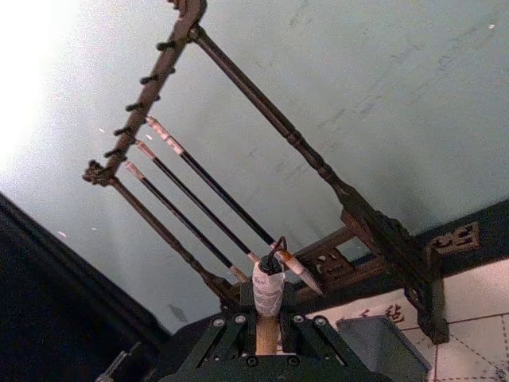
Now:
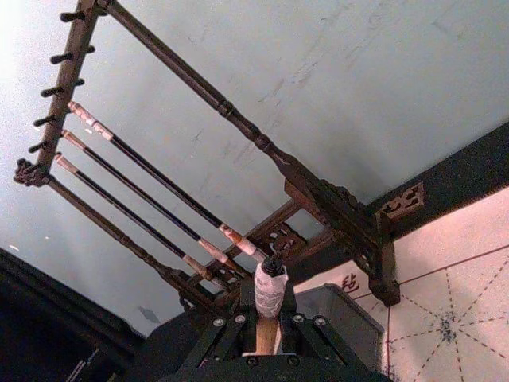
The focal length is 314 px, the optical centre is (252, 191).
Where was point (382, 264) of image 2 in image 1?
[432, 301]
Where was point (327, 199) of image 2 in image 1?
[382, 231]
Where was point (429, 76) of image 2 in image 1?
[495, 119]
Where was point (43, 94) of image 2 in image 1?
[127, 109]
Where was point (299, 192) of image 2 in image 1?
[355, 222]
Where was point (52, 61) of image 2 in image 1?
[142, 82]
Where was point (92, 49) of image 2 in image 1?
[174, 71]
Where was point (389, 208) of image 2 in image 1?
[439, 244]
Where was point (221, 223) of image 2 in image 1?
[273, 240]
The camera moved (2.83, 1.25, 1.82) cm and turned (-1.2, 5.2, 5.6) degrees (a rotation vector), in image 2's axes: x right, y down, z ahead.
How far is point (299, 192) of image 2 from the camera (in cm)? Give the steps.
In image 1: (355, 222)
Lens distortion: small
With the camera's turn undone = (355, 222) rotated by (1.2, -5.2, -5.6) degrees = (326, 206)
Shift in x = 326 - 299 = 27 px
Pixels from centre = 326 - 252 = 74 px
Depth = (focal length · move right - pixels from centre · move ahead) / shift = (314 · 2.83 - 74 · 1.82) / 27 = (888.62 - 134.68) / 27 = 753.94 / 27 = 27.9 cm
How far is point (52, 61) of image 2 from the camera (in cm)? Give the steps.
In image 1: (142, 82)
Lens distortion: small
With the camera's turn undone = (142, 82) rotated by (1.2, -5.2, -5.6) degrees = (97, 83)
Shift in x = 97 - 52 = 45 px
Pixels from centre = 97 - 252 = -155 px
Depth = (focal length · move right - pixels from centre · move ahead) / shift = (314 · 2.83 - (-155) · 1.82) / 45 = (888.62 - (-282.1)) / 45 = 1170.72 / 45 = 26.0 cm
